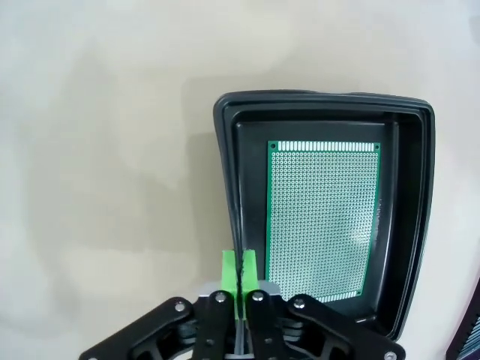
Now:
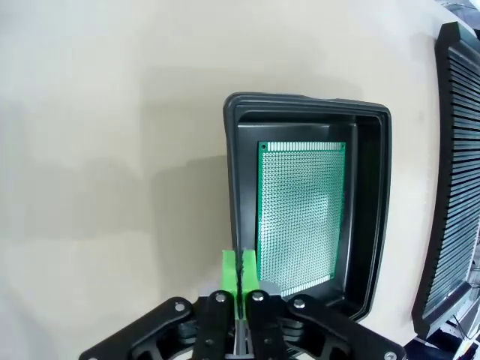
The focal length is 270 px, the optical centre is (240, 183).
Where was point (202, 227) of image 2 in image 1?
[188, 213]
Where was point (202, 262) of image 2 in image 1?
[187, 254]
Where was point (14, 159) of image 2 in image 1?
[12, 121]
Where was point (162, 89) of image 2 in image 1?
[154, 52]
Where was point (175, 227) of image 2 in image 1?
[158, 208]
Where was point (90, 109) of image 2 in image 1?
[80, 73]
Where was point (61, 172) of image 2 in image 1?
[49, 136]
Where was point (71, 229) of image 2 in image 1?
[54, 195]
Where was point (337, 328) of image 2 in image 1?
on the gripper
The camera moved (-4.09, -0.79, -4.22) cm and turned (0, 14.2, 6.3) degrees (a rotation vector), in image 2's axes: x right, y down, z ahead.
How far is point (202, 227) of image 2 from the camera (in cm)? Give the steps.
Same point in image 1: (188, 213)
Lens distortion: small
Without the rotation = (188, 213) rotated by (0, -14.2, -6.3) degrees = (118, 225)
Disparity in x = 118 − 202 = -84 px
Pixels from centre = 118 − 240 = -122 px
Depth = (focal length × move right − pixels from centre × move ahead) ÷ disparity = (270 × (-4.09) − (-122) × (-4.22)) ÷ (-84) = (-1104.3 − 514.84) ÷ (-84) = -1619.14 ÷ (-84) = 19.3 cm
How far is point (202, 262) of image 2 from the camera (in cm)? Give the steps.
Same point in image 1: (187, 254)
Lens distortion: small
Without the rotation = (187, 254) rotated by (0, -14.2, -6.3) degrees = (122, 269)
Disparity in x = 122 − 202 = -80 px
Pixels from centre = 122 − 240 = -118 px
Depth = (focal length × move right − pixels from centre × move ahead) ÷ disparity = (270 × (-4.09) − (-118) × (-4.22)) ÷ (-80) = (-1104.3 − 497.96) ÷ (-80) = -1602.26 ÷ (-80) = 20.0 cm
